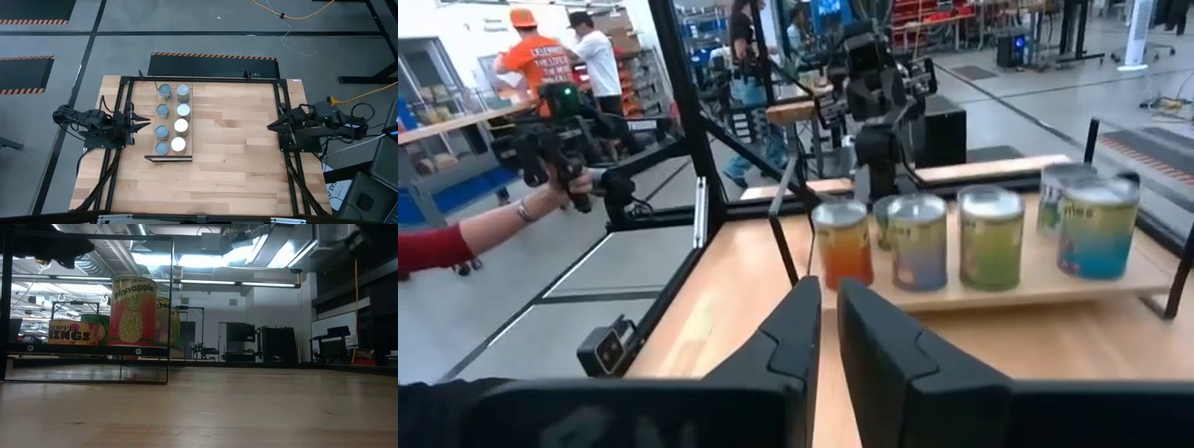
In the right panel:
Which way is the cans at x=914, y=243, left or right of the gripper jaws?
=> right
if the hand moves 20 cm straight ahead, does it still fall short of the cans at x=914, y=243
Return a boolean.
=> true
